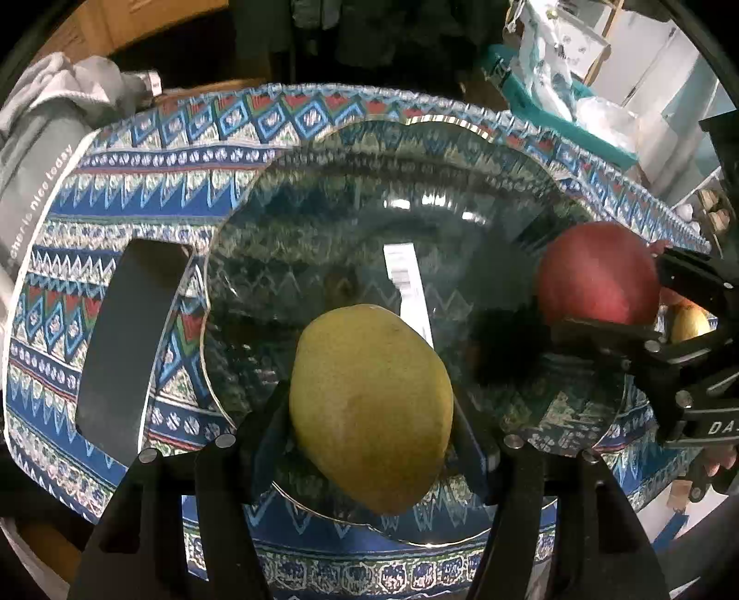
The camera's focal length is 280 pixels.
**Question:** Checking: how far is the surface at [442, 303] from my camera right now?
**Answer:** 6.8 inches

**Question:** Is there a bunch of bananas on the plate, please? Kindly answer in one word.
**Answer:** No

**Question:** What's the straight distance from the yellow mango near [369, 406] over to the surface at [176, 422]?
**Answer:** 5.3 inches

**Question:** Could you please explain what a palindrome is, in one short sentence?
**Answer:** A palindrome is a word or phrase that reads the same forwards and backwards.

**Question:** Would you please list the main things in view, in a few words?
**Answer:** Yellow-green fruit, red fruit, glass plate, dark phone-like slab, patterned cloth, black grippers, grey fabric, teal basket

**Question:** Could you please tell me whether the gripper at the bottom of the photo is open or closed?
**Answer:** The gripper is open, with its two jaws spread apart.

